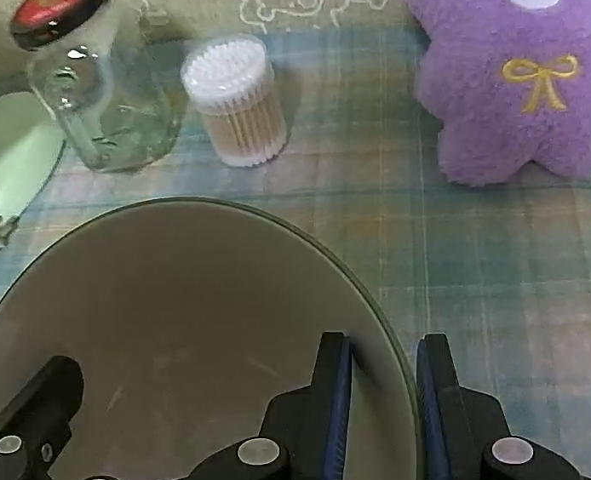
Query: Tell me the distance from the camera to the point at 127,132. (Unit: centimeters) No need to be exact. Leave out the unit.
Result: 35
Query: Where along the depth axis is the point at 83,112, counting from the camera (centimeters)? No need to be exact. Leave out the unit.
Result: 32
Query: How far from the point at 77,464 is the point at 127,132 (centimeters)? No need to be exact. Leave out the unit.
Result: 25
